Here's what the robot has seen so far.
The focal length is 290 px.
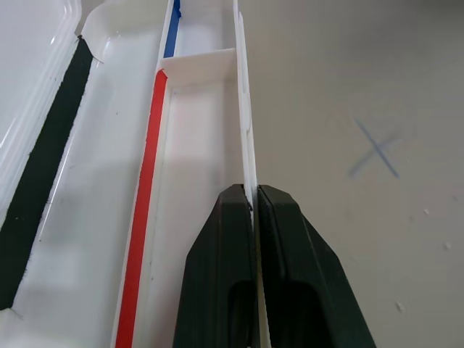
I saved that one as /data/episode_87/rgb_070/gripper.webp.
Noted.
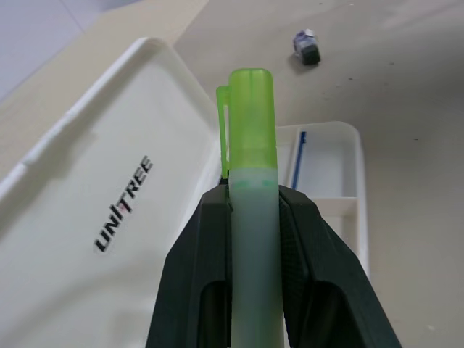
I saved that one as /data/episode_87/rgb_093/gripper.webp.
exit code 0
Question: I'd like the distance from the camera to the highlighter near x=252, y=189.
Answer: Around 3.4in

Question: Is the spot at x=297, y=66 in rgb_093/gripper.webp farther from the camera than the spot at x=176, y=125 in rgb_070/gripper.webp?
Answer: Yep

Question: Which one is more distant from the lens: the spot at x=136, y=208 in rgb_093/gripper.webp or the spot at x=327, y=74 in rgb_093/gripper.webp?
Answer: The spot at x=327, y=74 in rgb_093/gripper.webp

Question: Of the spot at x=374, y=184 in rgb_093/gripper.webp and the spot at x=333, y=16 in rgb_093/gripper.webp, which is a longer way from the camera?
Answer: The spot at x=333, y=16 in rgb_093/gripper.webp

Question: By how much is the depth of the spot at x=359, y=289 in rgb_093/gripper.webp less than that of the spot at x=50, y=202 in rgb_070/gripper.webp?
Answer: 2.9in

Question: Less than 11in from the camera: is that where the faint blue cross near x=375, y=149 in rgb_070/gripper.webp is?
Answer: Yep

